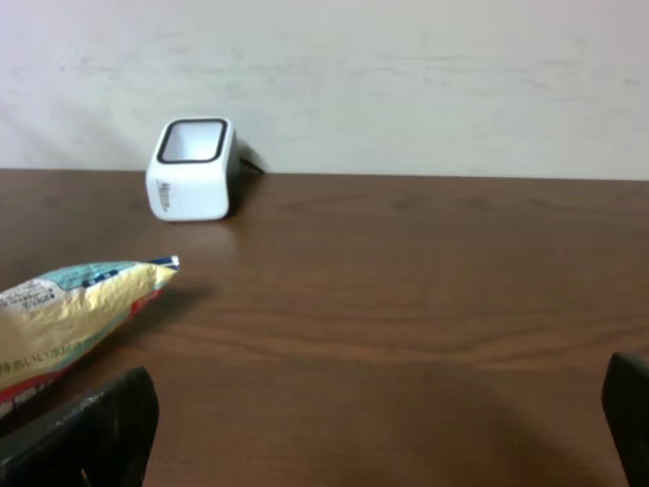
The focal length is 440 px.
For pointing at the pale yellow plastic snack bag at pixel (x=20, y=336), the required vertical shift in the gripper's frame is down.
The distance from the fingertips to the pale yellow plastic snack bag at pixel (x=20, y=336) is 255 millimeters.
